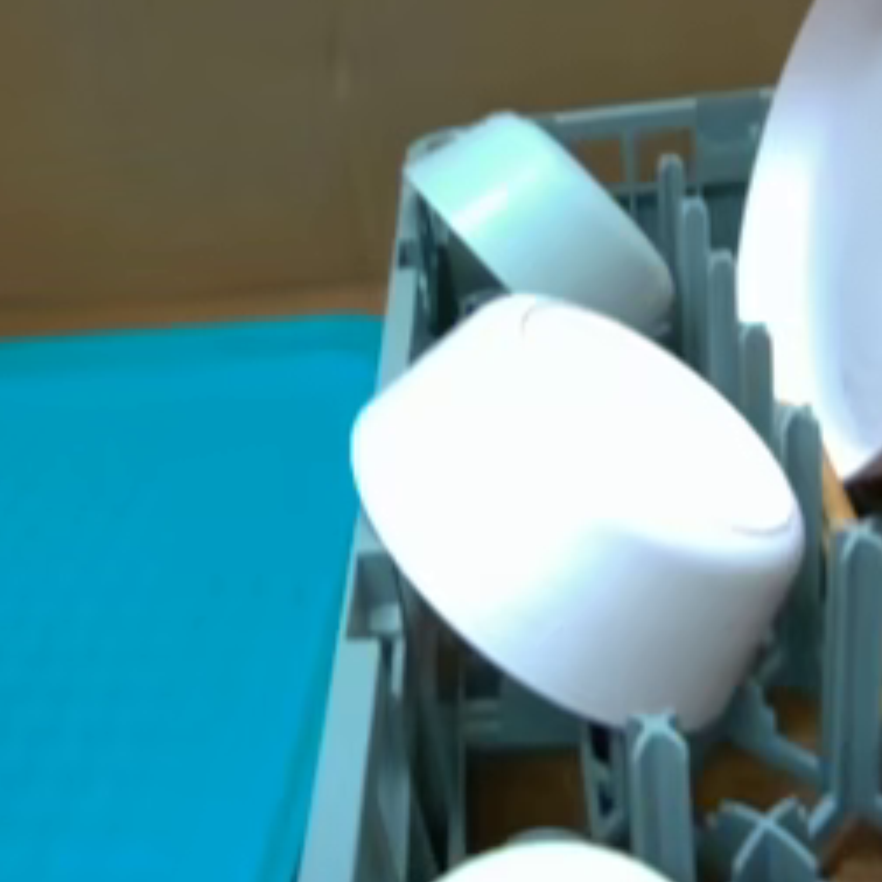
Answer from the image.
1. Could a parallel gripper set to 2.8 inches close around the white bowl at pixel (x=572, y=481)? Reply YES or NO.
NO
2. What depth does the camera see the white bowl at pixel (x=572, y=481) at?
approximately 9.6 inches
